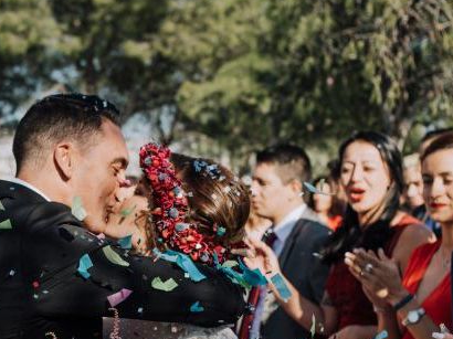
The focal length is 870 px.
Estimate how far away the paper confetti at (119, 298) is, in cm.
232.8
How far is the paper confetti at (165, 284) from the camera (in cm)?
238.9
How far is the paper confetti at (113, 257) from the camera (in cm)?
235.4
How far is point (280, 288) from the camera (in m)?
3.43
